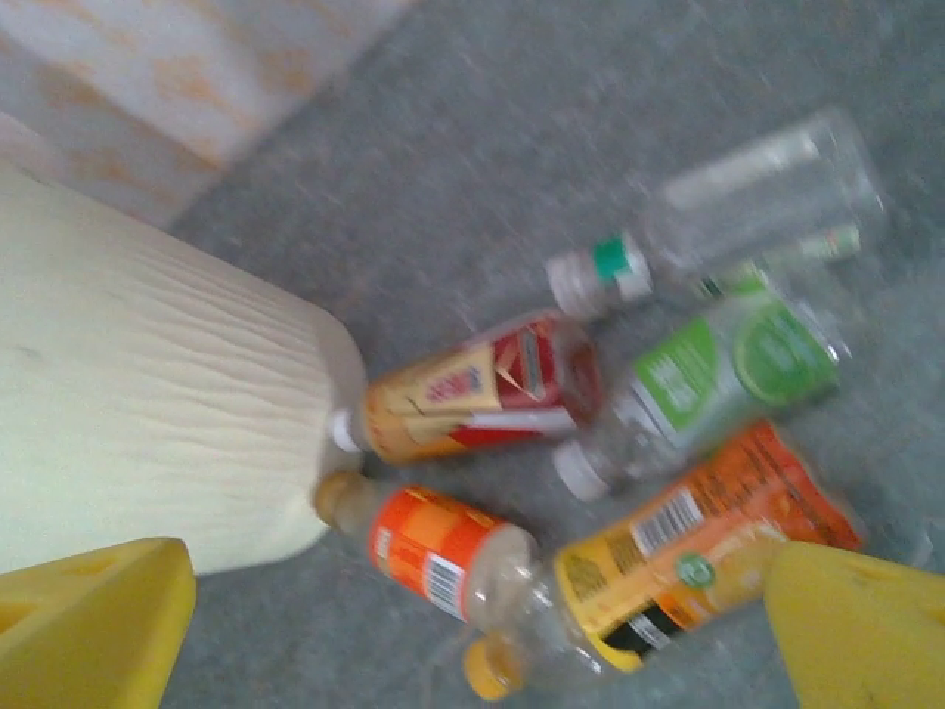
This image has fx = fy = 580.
If a hook dragged the orange-labelled bottle at 672,547 horizontally until it lined up with the picture's centre, would it move left or right?
Answer: Left.
Sharing only one half of the picture, left or right, which half would mostly show the orange-labelled bottle at 672,547?
Answer: Right.
Would the horizontal pixel coordinate of the centre be larger than that of the green-labelled bottle at 716,370?
Answer: No.
If y grows downward from the top of the photo, does the orange-labelled bottle at 672,547 have a bigger y than the green-labelled bottle at 716,370?
Answer: Yes.
